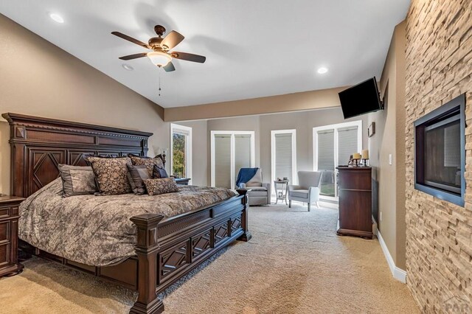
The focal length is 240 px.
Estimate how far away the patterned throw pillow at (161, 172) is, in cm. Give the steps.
Endpoints: (152, 176), (168, 176)
Actual span: about 22.5 cm
Apparent span = 168 - 152 = 16 px
Distance from the camera = focal length * actual span / apparent span = 240 * 22.5 / 16 = 337.5 cm
